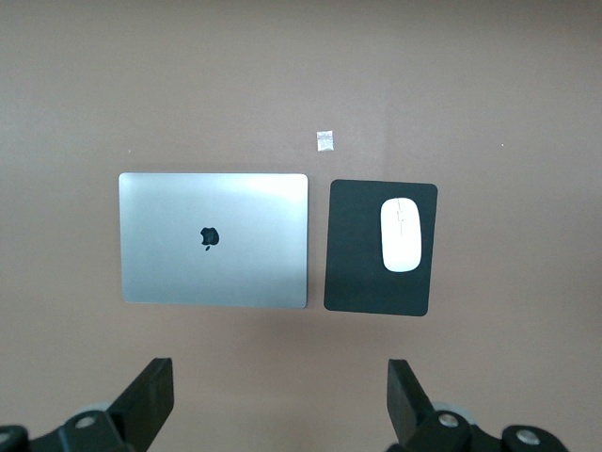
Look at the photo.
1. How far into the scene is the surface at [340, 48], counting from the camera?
around 542 millimetres
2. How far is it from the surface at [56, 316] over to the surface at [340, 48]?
around 643 millimetres
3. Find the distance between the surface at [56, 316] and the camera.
around 622 millimetres
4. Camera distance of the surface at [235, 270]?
around 581 millimetres
